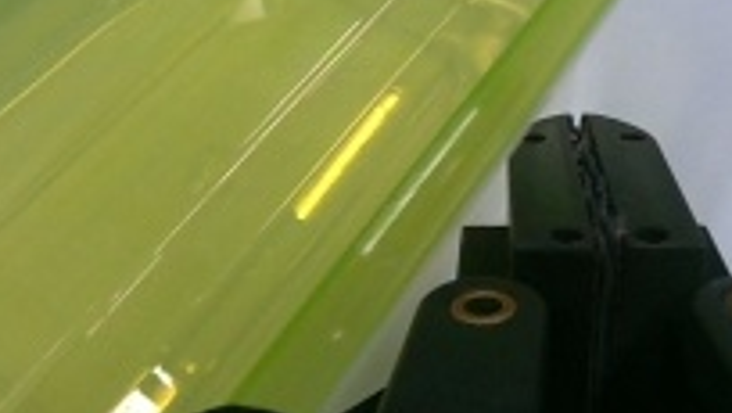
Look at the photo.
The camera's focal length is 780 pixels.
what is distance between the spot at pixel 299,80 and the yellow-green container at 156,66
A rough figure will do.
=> 3cm
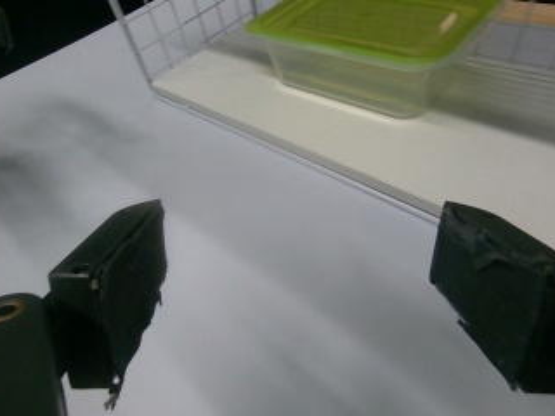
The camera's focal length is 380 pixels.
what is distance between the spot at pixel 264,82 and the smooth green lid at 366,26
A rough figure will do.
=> 10cm
